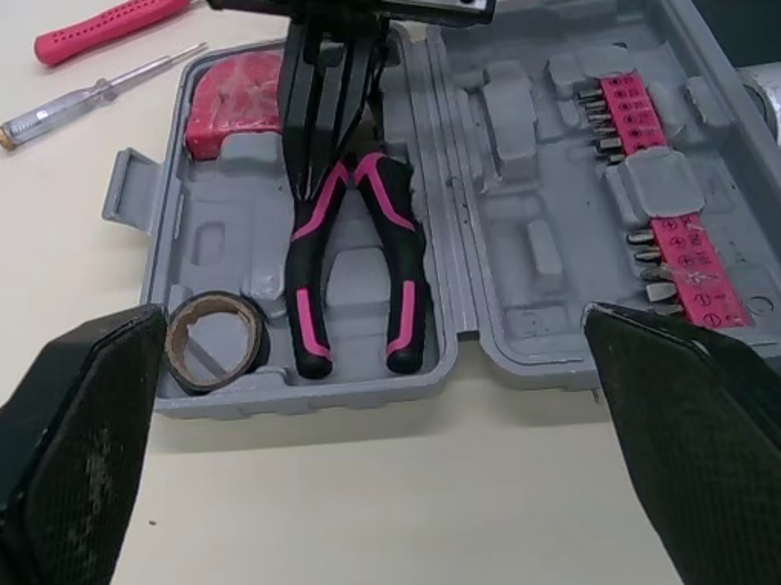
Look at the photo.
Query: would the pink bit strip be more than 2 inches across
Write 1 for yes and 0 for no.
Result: 0
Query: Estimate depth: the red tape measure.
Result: 11.1 inches
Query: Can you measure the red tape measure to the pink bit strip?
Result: 7.4 inches
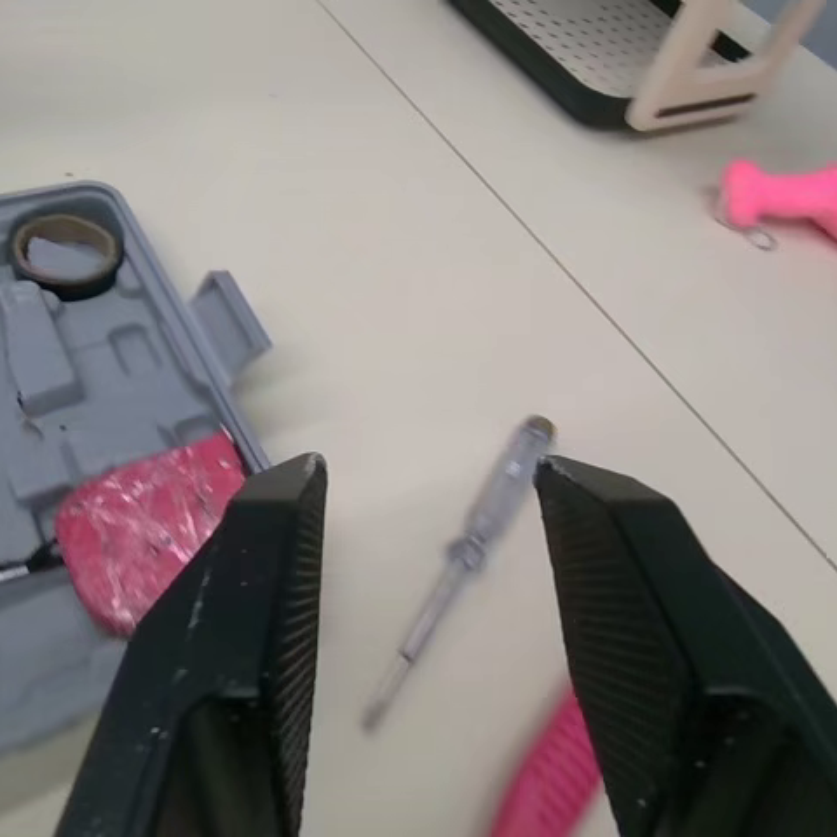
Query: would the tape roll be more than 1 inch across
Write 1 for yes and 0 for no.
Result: 1
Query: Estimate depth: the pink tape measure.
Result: 7.9 inches
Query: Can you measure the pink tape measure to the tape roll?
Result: 4.3 inches
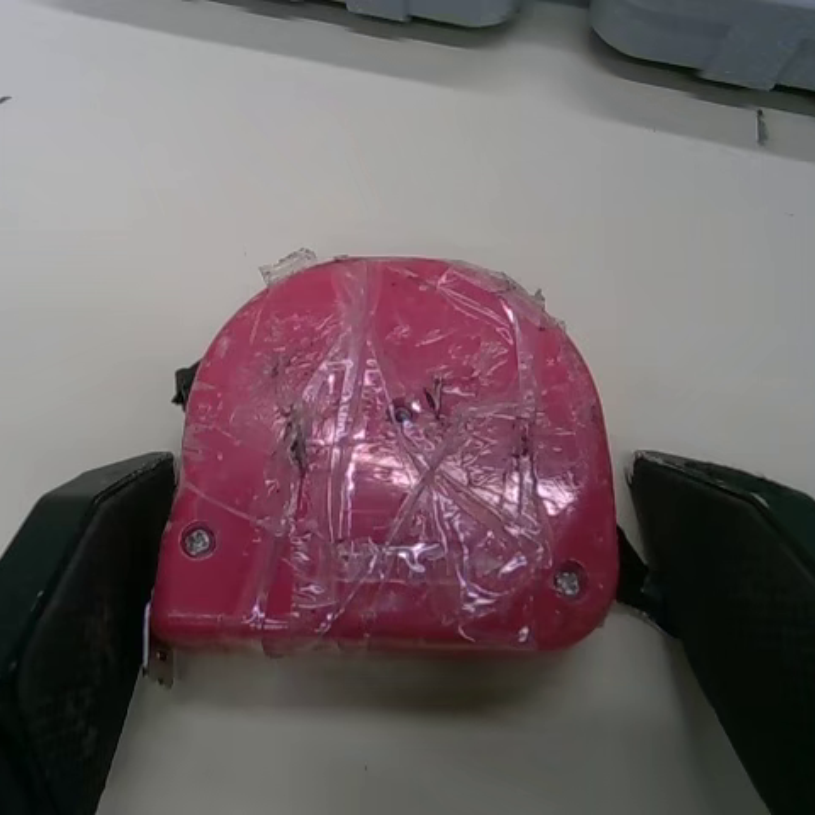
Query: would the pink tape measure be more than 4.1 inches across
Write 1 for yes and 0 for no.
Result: 0
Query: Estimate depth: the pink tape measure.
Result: 3.2 inches
